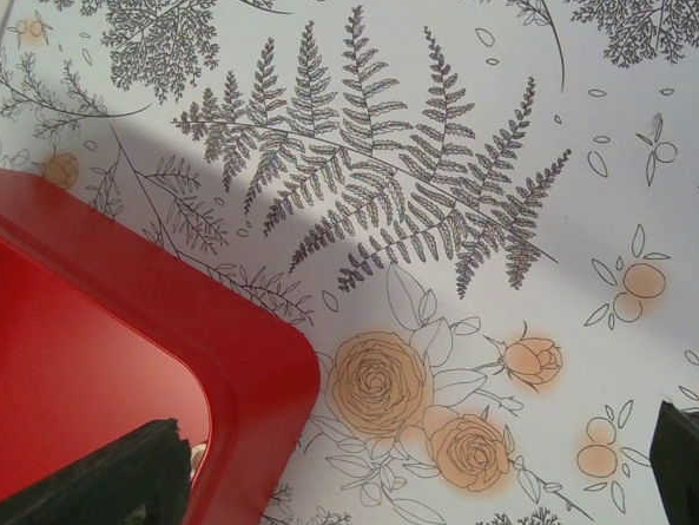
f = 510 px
1. left or right to line up w/ the red tray at (86, 339)?
Left
2. how far do I still have to push forward to be even with the red tray at (86, 339)
Measure in centimetres. A rough figure will do.
11 centimeters
